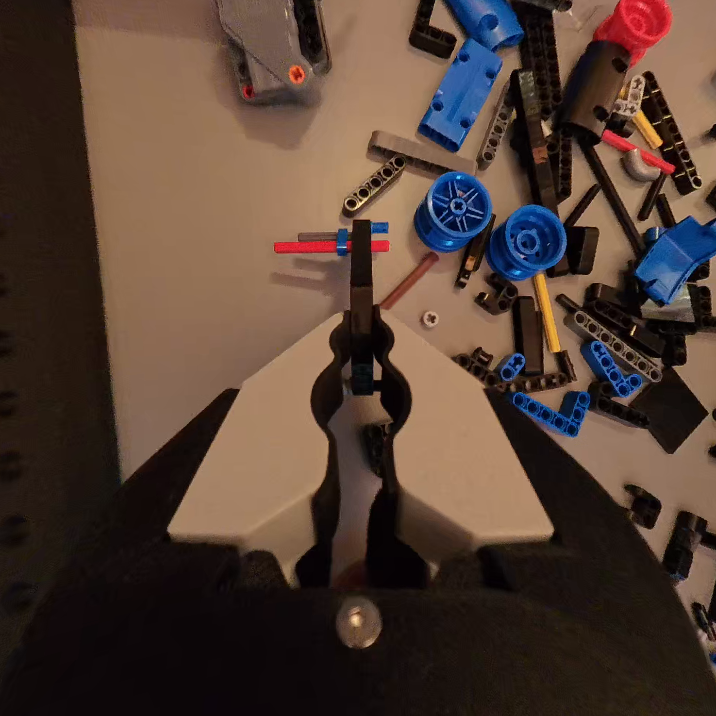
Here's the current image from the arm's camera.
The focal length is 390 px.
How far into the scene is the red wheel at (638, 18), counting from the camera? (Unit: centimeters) 20.5 cm
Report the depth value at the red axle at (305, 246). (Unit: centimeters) 16.1 cm
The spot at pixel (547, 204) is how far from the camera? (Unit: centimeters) 18.9 cm
